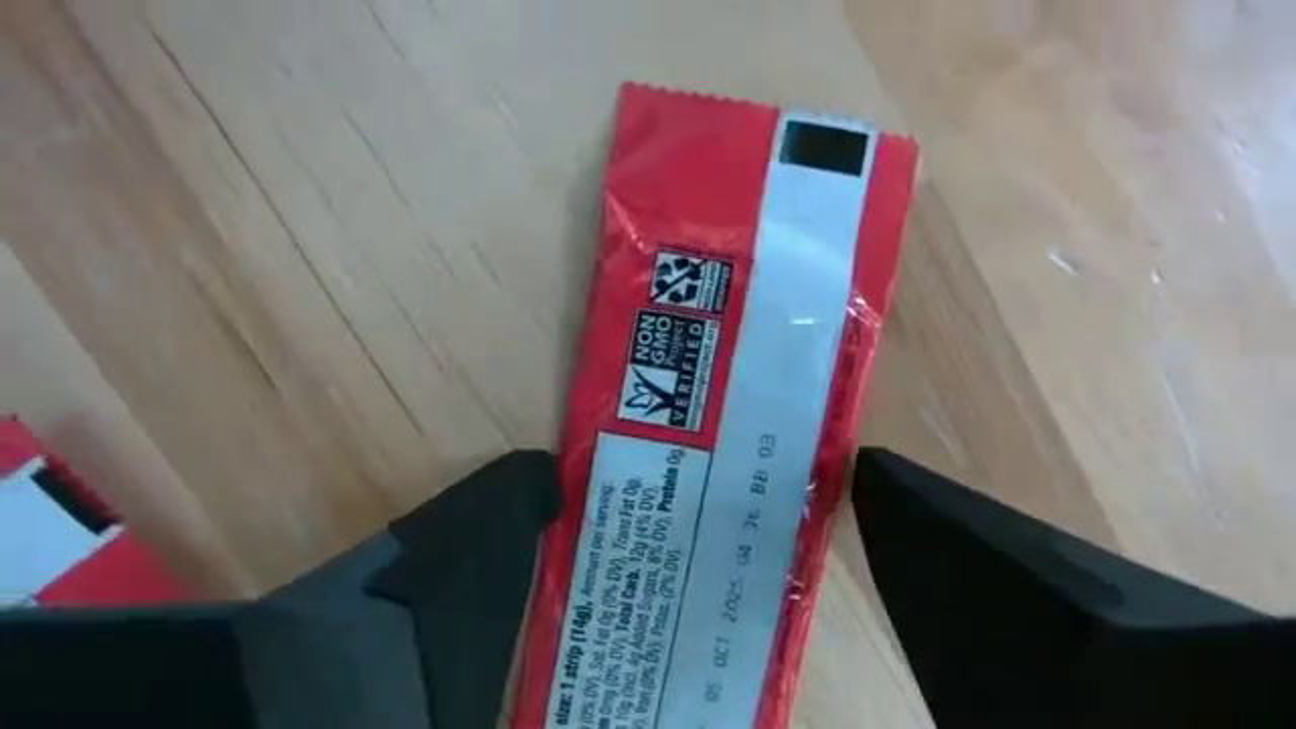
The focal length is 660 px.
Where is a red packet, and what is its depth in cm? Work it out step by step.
Pixel: (758, 191)
Opposite edges: (570, 404), (852, 452)
Span in pixels = sqrt((852 - 570)^2 + (452 - 404)^2) = 286 px
True span: about 4.3 cm
Distance = focal length * true span / span in pixels = 660 * 4.3 / 286 = 9.9 cm
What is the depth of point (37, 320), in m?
0.090
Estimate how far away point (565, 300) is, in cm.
9.3
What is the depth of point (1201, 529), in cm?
10.4
